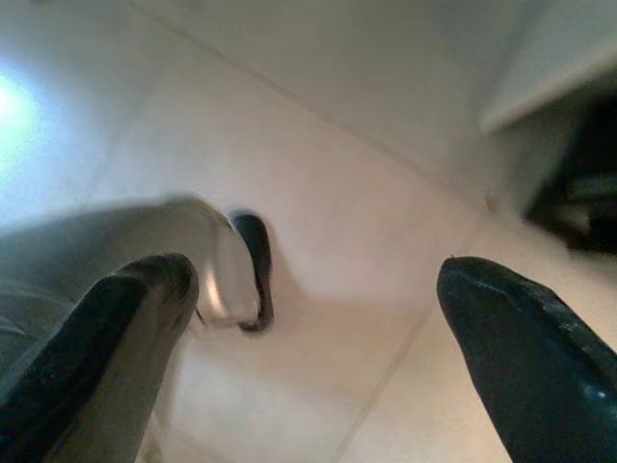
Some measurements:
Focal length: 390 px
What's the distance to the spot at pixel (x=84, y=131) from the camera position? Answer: 24.8 inches
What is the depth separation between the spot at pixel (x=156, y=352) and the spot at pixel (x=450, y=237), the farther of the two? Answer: 20.0 inches
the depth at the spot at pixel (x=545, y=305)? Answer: 2.7 inches
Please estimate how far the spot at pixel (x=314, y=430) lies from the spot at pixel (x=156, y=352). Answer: 24.5 inches
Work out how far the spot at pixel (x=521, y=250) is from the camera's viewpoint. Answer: 23.5 inches
